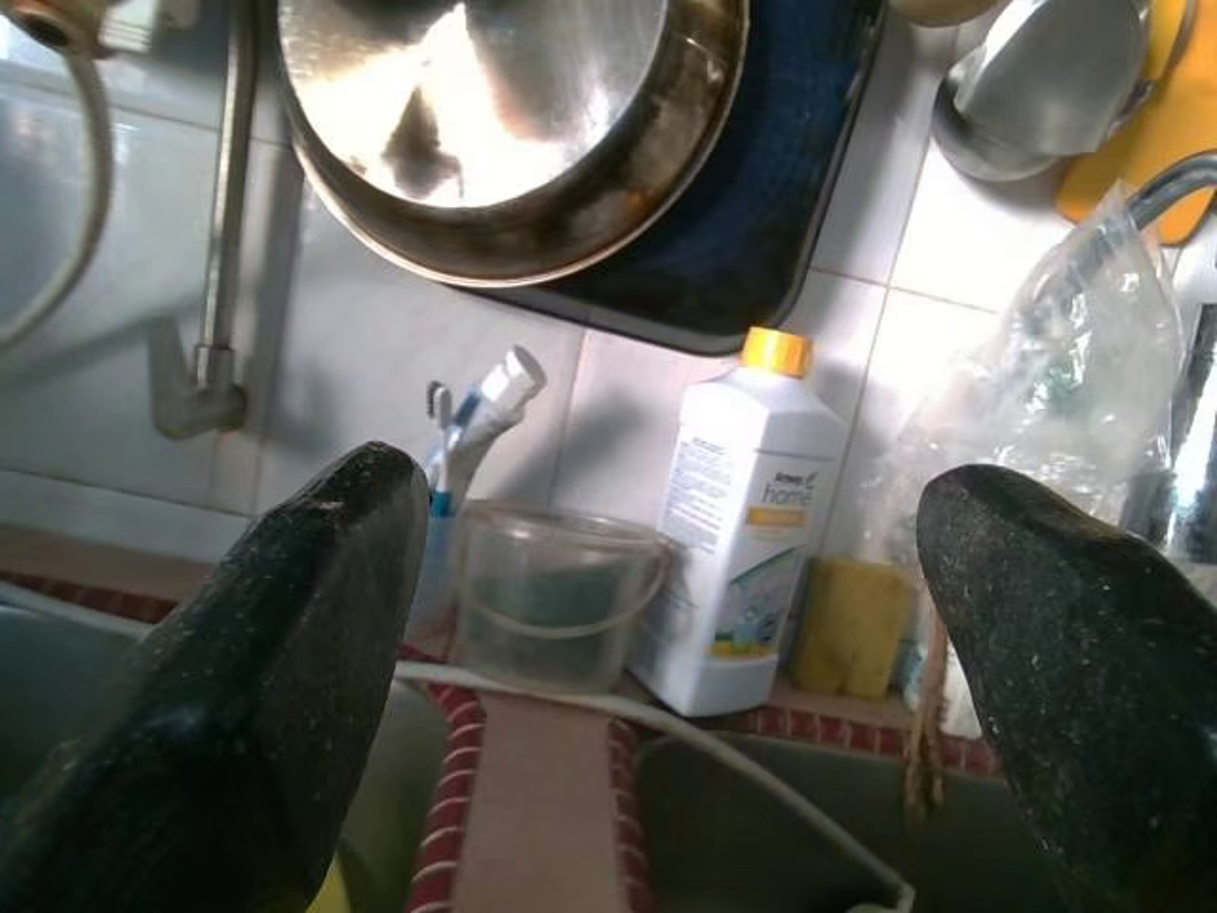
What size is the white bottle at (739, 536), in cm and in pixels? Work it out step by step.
Physical size: about 22.4 cm
Edges: (704, 714), (780, 334)
Apparent size = sqrt((780 - 704)^2 + (714 - 334)^2) = 388 px
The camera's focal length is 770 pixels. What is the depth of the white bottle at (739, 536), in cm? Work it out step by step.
Distance from the camera = focal length * physical size / apparent size = 770 * 22.4 / 388 = 44.5 cm
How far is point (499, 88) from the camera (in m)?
0.395
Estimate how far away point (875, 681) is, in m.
0.522
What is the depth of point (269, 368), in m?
0.492
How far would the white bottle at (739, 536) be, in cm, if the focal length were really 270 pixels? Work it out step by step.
Distance from the camera = focal length * physical size / apparent size = 270 * 22.4 / 388 = 15.6 cm
